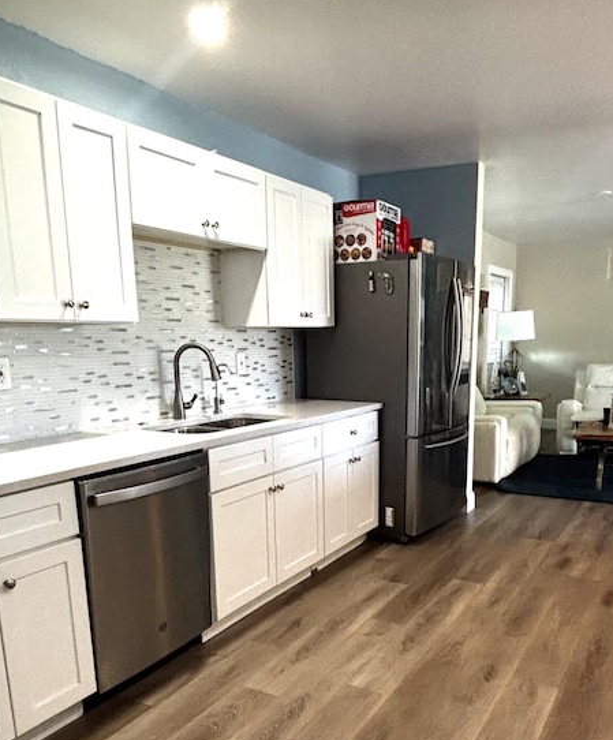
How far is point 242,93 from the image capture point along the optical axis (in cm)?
283

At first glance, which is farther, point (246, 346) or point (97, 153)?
point (246, 346)

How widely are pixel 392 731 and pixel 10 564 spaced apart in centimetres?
129

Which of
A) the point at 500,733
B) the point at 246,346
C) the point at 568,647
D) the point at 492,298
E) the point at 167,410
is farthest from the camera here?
the point at 492,298

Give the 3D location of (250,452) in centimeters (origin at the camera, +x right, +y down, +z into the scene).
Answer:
(-24, 36, 250)

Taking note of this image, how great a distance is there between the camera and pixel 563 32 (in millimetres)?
2183

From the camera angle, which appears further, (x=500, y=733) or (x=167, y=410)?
(x=167, y=410)

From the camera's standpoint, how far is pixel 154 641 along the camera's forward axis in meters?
2.07

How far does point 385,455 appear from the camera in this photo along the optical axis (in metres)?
3.46

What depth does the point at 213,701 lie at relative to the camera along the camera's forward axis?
197cm

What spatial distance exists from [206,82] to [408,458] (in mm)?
2172

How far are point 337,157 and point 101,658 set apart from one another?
123 inches

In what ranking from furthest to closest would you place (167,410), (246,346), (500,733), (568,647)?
(246,346) > (167,410) > (568,647) > (500,733)

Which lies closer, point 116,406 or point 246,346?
point 116,406

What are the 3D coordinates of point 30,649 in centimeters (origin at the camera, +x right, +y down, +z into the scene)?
(-82, 83, 170)

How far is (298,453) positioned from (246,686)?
3.53 feet

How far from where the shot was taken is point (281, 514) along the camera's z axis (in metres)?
2.69

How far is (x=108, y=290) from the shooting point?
2264 millimetres

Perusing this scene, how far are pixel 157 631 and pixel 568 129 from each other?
3.19 metres

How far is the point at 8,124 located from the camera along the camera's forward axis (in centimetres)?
197

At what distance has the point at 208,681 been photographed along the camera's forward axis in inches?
82.3

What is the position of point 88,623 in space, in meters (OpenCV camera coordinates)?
(-0.71, 0.83, 1.86)

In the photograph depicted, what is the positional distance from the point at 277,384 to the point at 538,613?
6.47 feet
